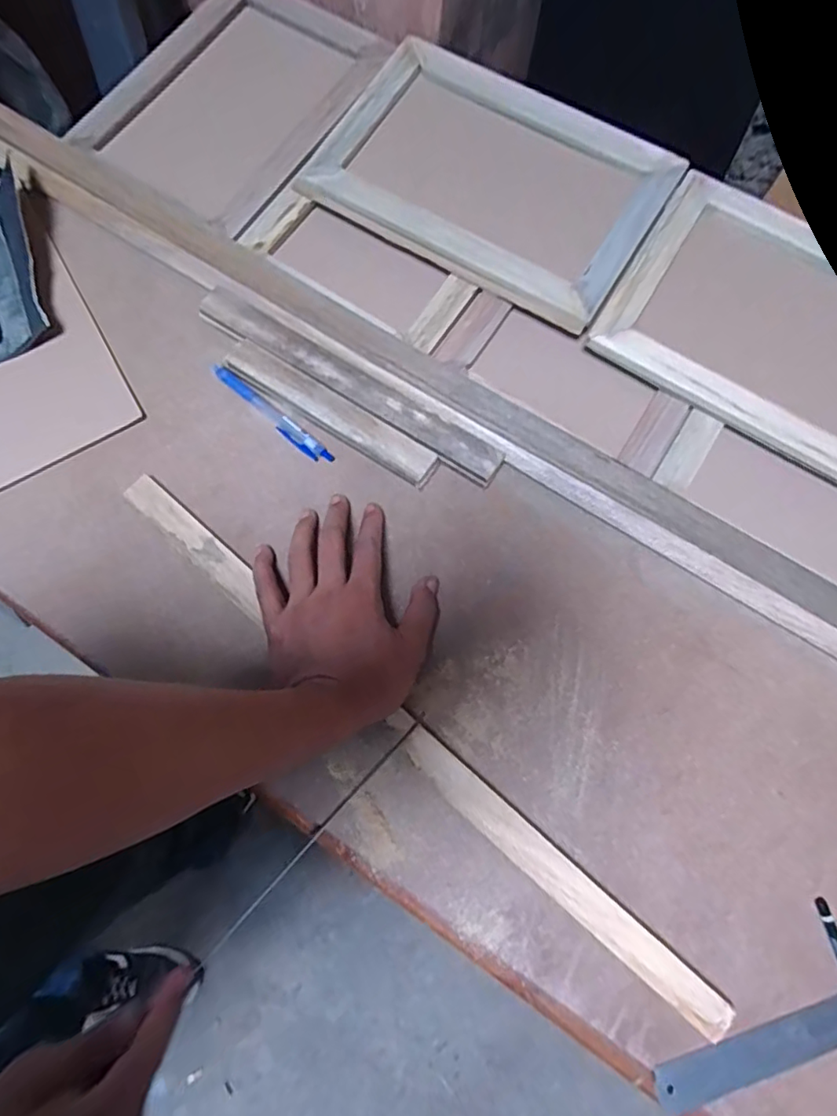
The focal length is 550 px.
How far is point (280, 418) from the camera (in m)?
0.471
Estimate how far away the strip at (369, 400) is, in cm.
47.0
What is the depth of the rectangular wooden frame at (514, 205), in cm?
50.0
